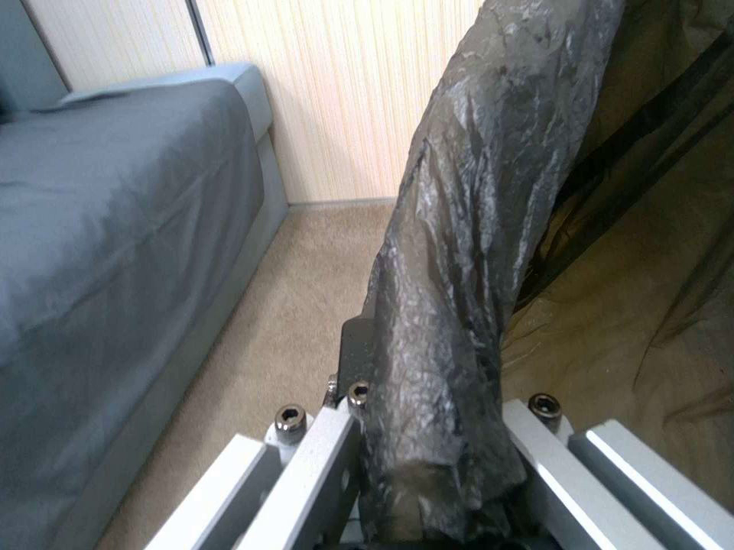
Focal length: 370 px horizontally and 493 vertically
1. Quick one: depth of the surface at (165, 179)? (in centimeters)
Approx. 52.2cm.
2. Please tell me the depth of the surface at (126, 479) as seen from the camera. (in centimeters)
Approx. 51.0cm.
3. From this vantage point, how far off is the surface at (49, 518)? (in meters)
Approx. 0.354m.
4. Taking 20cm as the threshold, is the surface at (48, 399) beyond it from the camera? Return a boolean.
True
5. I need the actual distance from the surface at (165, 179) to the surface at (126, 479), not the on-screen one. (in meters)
Approx. 0.314m.
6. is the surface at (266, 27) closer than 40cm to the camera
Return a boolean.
False
